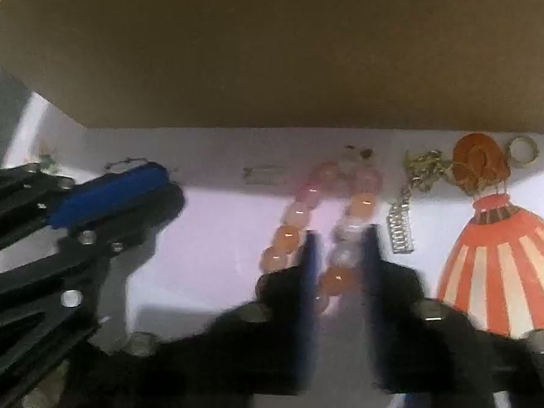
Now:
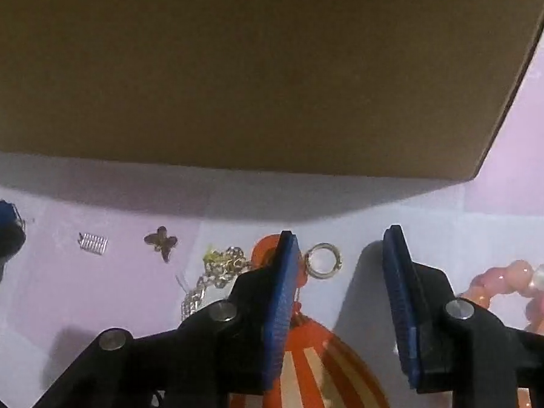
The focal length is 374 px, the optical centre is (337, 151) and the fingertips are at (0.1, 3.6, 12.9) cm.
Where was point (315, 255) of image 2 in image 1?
[513, 147]
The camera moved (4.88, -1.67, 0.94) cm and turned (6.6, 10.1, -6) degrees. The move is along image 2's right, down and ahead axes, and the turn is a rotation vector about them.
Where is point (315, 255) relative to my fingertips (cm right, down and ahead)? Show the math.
Match in image 1: (513, 147)
Lens distortion: too large to triangulate
Depth by eye: about 12.9 cm
Right of the camera = (x - centre x) * depth / focal length = (315 - 337) * 12.9 / 374 = -0.8 cm
Down from the camera = (y - centre y) * depth / focal length = (255 - 151) * 12.9 / 374 = 3.6 cm
From the fingertips = (right, down, depth) - fingertips = (-0.8, 3.6, 12.9) - (0.1, 3.6, 12.9) = (-0.9, 0.0, 0.0) cm
Between the fingers? yes
